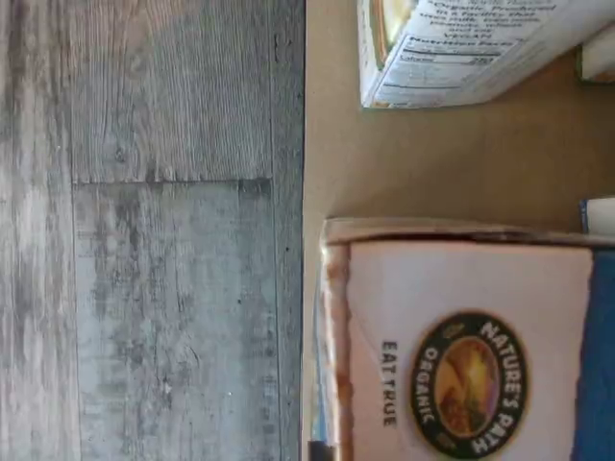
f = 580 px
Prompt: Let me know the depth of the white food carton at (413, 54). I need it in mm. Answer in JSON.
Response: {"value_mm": 193}

